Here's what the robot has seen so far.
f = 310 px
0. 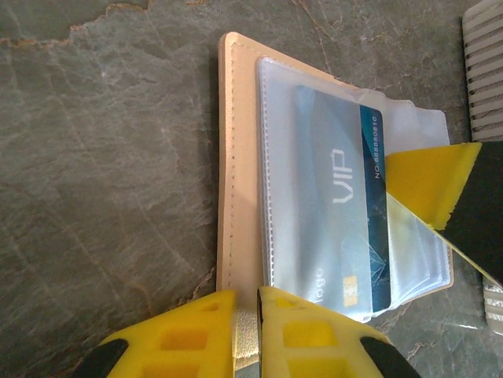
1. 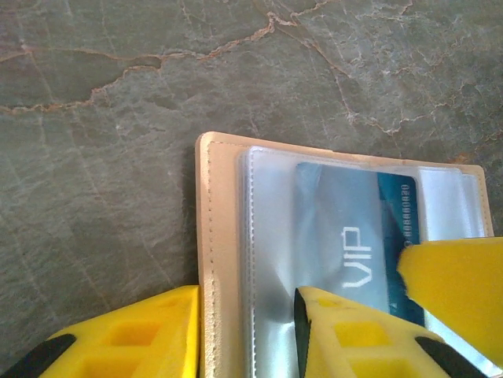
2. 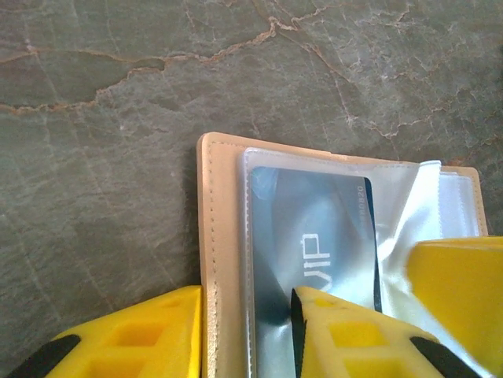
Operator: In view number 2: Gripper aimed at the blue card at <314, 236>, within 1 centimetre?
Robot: no
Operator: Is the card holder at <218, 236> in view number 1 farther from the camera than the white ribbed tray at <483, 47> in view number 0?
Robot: no
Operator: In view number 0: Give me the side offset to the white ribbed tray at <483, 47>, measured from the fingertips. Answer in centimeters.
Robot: right 17.2 centimetres
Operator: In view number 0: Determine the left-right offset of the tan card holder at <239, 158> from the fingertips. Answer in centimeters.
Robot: left 0.4 centimetres
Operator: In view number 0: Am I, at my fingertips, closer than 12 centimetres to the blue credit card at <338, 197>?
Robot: yes
